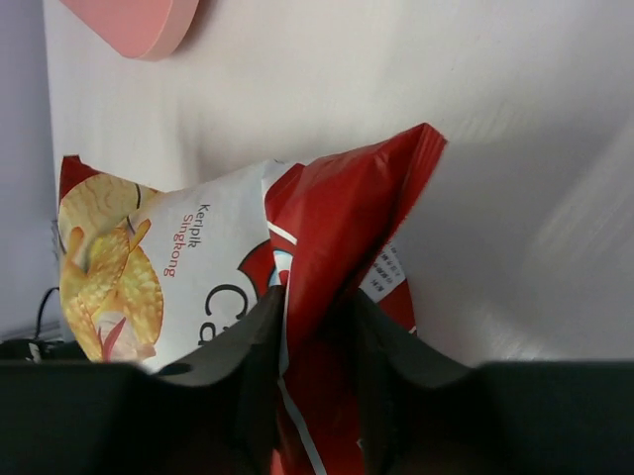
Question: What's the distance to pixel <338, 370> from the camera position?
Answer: 12.2 cm

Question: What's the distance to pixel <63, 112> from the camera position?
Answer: 53.9 cm

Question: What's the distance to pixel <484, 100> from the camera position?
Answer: 13.1 cm

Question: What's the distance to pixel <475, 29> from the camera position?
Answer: 12.9 cm

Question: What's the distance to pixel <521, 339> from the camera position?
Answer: 13.6 cm

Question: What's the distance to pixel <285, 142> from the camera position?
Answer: 20.8 cm

